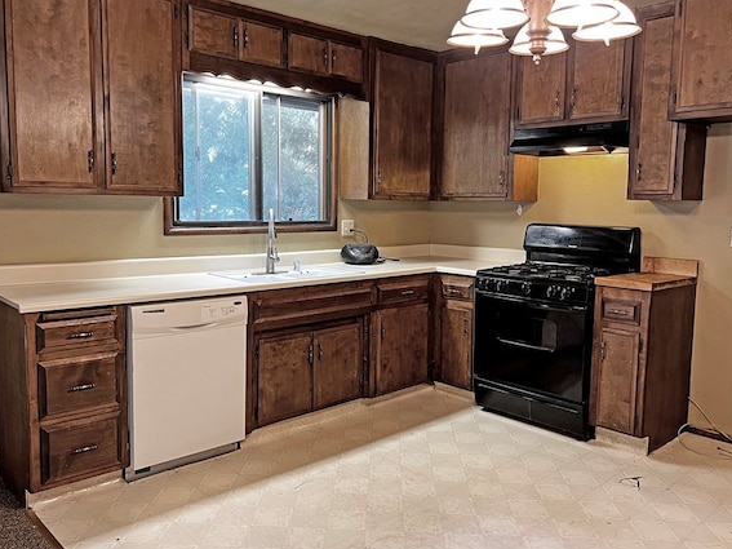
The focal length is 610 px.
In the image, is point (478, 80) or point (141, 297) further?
point (478, 80)

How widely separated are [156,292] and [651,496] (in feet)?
8.17

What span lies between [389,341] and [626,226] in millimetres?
1673

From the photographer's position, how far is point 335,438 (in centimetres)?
347

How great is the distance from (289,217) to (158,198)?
975mm

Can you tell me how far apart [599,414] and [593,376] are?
0.69 feet

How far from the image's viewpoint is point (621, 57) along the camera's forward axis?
3.54 m

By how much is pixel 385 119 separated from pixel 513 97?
2.89 feet

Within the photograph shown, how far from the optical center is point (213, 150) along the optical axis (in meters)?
3.71

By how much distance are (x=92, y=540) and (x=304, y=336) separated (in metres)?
1.51

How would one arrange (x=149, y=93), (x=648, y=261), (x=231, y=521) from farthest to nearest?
(x=648, y=261), (x=149, y=93), (x=231, y=521)

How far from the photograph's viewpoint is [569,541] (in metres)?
2.45

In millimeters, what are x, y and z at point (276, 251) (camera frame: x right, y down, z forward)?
(-576, -150, 3945)

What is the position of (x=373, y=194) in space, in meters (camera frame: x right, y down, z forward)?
(0.05, -0.56, 4.27)

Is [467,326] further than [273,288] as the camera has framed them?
Yes

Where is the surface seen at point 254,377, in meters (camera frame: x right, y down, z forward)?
(-0.61, 0.57, 3.35)

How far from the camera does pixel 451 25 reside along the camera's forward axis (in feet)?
12.5

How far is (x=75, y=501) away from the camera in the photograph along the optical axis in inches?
107

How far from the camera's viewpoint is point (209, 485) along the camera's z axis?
9.47ft

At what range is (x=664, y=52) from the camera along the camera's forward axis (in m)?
3.31

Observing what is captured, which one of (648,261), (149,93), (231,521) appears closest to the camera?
(231,521)

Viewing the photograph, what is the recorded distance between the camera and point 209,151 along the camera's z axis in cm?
369

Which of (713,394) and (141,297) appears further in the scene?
(713,394)
